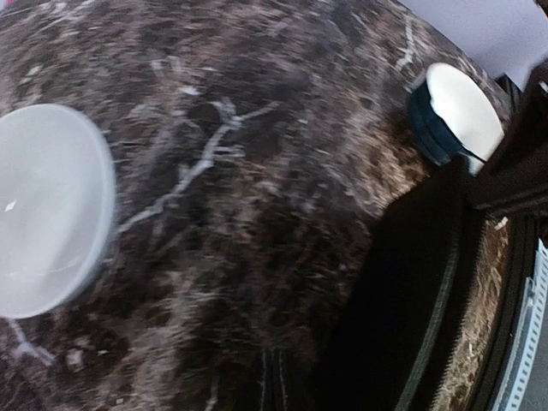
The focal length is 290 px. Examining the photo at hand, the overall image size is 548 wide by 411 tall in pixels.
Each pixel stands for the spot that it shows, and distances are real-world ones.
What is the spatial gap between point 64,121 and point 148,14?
7.63 inches

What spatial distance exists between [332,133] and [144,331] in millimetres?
216

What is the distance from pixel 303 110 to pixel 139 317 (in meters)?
0.21

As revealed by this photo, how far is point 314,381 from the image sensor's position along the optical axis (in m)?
0.17

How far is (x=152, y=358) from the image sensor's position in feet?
0.54

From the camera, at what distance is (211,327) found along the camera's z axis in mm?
180

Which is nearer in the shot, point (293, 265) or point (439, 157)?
point (293, 265)

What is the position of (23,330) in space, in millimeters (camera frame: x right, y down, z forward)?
(-171, 87, 145)

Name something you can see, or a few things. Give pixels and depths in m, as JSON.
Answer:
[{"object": "case", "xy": [411, 300], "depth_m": 0.119}]

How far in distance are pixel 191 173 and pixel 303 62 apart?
0.16 metres

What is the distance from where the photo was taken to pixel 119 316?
6.60 inches

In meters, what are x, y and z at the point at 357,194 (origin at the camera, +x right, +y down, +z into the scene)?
(0.075, -0.010, 0.235)

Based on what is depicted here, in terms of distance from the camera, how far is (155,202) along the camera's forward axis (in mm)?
196

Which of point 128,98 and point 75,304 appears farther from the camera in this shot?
point 128,98

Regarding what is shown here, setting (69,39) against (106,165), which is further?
(69,39)

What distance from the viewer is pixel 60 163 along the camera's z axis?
5.25 inches

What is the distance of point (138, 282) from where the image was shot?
17.7 centimetres

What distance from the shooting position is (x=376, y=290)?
16.7 cm
